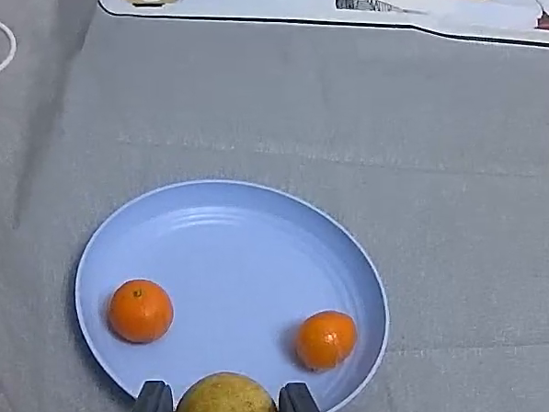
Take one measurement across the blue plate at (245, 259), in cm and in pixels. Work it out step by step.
Actual span ≈ 20.3 cm
Edge pixels: (75, 277), (387, 308)
Span in the image = sqrt((387 - 75)^2 + (308 - 277)^2) = 314 px
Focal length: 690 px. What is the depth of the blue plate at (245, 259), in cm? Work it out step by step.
Depth = focal length * actual span / span in the image = 690 * 20.3 / 314 = 44.6 cm
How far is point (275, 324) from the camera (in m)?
0.444
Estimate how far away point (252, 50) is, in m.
0.669
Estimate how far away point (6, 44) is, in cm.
38.4
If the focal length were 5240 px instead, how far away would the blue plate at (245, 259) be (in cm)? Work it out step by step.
Depth = focal length * actual span / span in the image = 5240 * 20.3 / 314 = 338.8 cm
